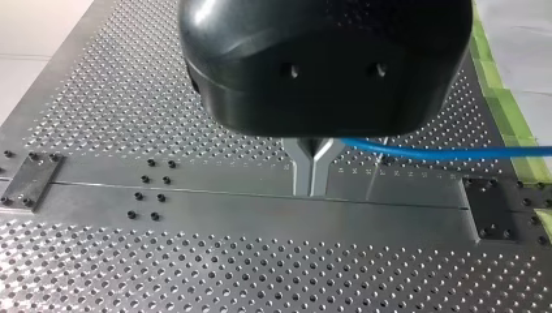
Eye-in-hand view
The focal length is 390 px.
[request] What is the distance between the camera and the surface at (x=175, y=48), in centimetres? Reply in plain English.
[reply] The distance between the lens and the surface at (x=175, y=48) is 76.7cm.
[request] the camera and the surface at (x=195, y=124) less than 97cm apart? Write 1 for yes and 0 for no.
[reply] 1
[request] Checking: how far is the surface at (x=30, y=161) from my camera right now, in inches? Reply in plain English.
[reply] Relative to the camera, the surface at (x=30, y=161) sits at a depth of 22.4in.
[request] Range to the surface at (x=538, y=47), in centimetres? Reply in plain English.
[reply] The surface at (x=538, y=47) has a depth from the camera of 80.9cm.
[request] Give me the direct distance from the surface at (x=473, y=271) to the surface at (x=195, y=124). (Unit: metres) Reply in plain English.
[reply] Measured in 3D, the distance from the surface at (x=473, y=271) to the surface at (x=195, y=124) is 0.443m.
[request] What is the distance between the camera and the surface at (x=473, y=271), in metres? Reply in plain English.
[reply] The camera is separated from the surface at (x=473, y=271) by 0.477m.
